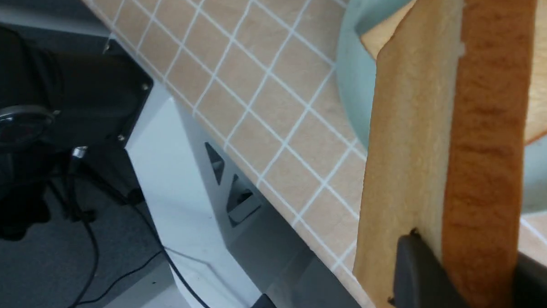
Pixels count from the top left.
Operator: What is the depth value of the point at 282,23?
A) 74 mm
B) 34 mm
C) 161 mm
D) 350 mm
Robot: D
Operator: Please identify which of the point at 537,121 and the point at 246,274 is nearest the camera.
A) the point at 537,121
B) the point at 246,274
Robot: A
Operator: Let me know the depth of the point at 387,74.
A) 96 mm
B) 161 mm
Robot: B
Operator: What depth does the camera see the point at 206,217 at?
A) 157 mm
B) 499 mm
C) 280 mm
D) 88 mm
Robot: B
Operator: how far is it the point at 246,274 to the point at 88,105
A) 256 mm
B) 443 mm
Robot: A
Operator: Estimate the camera's range to the point at 230,259.
A) 506 mm
B) 976 mm
Robot: A
Operator: Please verify whether the lens is less than 800 mm from the point at 88,105.
A) No
B) Yes
Robot: B
Operator: Determine the distance from the point at 282,23 to the point at 387,74.
A) 54 mm
B) 208 mm
C) 106 mm
Robot: B
